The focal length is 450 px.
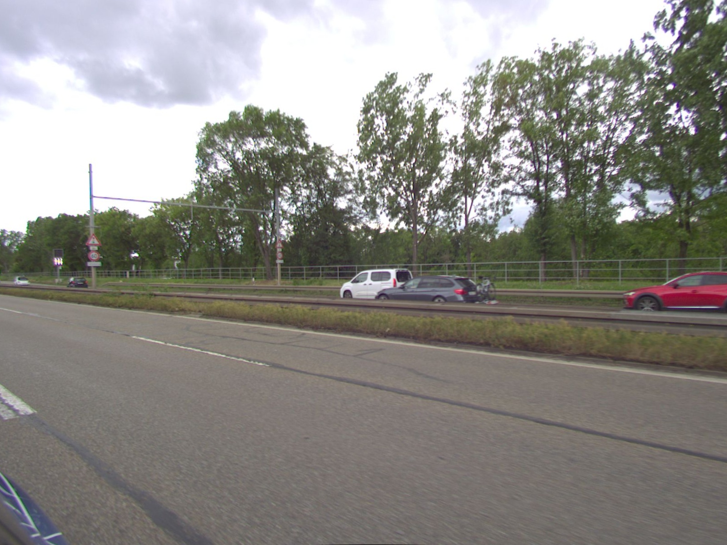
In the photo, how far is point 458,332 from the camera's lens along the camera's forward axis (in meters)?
9.45

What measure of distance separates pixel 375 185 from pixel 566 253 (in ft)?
51.7

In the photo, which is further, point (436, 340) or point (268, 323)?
point (268, 323)

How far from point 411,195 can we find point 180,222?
37080 millimetres

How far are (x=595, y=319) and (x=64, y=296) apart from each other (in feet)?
100

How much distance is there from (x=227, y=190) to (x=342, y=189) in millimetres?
11111

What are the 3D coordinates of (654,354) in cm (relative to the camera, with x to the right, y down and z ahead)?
(462, 127, 707)

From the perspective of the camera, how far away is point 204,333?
11703mm

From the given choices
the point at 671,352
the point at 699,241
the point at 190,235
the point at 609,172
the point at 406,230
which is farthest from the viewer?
the point at 190,235

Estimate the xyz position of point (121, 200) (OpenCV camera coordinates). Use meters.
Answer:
(-15.53, -4.53, 29.51)

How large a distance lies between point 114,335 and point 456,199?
27.4 m

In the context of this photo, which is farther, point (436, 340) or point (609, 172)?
point (609, 172)

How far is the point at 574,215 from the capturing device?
26.7m

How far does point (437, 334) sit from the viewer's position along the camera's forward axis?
9877 millimetres

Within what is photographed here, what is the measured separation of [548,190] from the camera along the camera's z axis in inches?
1173

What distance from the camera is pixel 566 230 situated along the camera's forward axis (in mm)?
28140

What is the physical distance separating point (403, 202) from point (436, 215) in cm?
299

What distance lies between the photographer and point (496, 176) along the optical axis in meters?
34.5

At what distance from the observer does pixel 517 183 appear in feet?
100

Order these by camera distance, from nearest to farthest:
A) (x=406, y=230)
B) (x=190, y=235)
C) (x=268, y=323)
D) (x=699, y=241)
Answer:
(x=268, y=323), (x=699, y=241), (x=406, y=230), (x=190, y=235)

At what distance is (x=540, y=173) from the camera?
94.4 feet

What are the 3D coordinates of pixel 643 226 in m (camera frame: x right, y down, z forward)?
(16.43, -2.61, 26.14)
